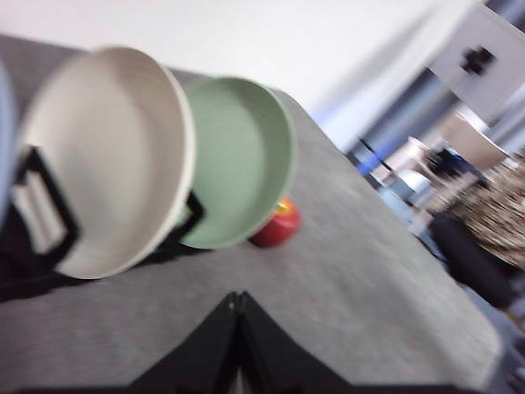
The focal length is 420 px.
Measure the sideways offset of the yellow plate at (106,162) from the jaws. Left by 12.2 centimeters
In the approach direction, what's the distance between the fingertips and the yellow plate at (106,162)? About 27.6 centimeters
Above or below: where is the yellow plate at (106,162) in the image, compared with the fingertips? Above
